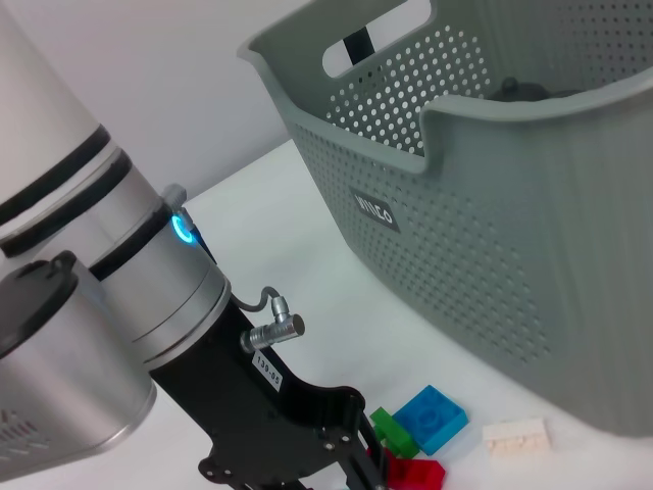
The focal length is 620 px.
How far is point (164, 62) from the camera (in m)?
0.724
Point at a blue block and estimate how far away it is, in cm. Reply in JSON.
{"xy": [431, 419], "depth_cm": 35.2}
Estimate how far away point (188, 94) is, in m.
0.748
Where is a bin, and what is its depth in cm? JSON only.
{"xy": [490, 256], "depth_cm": 28.2}
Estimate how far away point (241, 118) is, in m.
0.786
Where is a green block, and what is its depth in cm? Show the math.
Location: (393, 432)
Edges: (371, 413), (413, 457)
Size in pixels = √((413 - 371)² + (457 - 413)²) = 61 px
Physical size ≈ 3.6 cm
Distance from the camera = focal length × physical size / size in pixels = 620 × 3.6 / 61 = 36.6 cm
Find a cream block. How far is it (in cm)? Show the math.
Location: (517, 438)
Edges: (484, 442), (548, 434)
Size in pixels = √((548 - 484)² + (442 - 434)²) = 64 px
Physical size ≈ 3.2 cm
Distance from the camera = focal length × physical size / size in pixels = 620 × 3.2 / 64 = 31.0 cm
